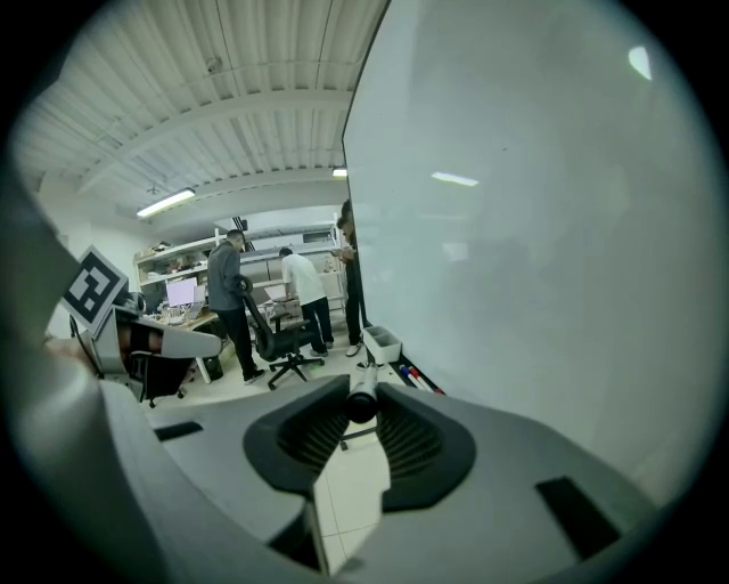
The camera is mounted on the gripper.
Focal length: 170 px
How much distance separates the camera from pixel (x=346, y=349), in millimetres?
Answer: 2217 mm
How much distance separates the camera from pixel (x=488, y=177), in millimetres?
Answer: 145 mm
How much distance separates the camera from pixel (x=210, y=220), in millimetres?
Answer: 2657 mm
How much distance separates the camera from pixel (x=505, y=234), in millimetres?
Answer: 146 mm
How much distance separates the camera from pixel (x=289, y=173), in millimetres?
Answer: 2613 mm
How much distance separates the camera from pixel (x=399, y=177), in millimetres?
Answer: 314 mm
